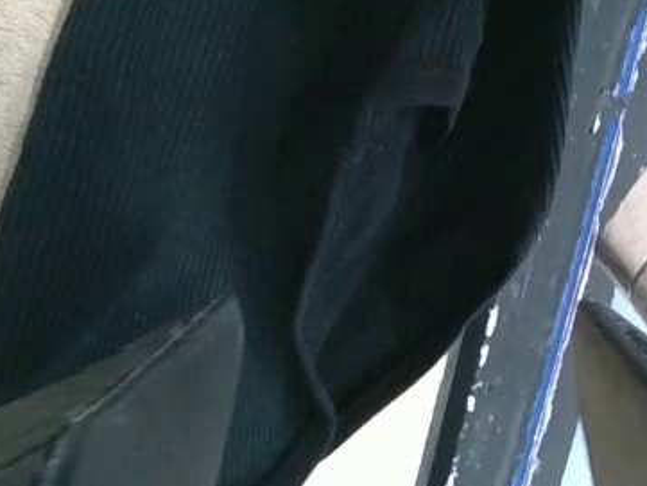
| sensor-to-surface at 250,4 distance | 16.5 cm |
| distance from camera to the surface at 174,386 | 11.6 cm |
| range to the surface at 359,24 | 18.3 cm |
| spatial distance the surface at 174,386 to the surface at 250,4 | 8.6 cm |
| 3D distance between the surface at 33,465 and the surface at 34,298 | 8.1 cm |
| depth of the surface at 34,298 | 15.6 cm |
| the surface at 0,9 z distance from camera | 13.8 cm |
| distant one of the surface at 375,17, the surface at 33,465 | the surface at 375,17 |
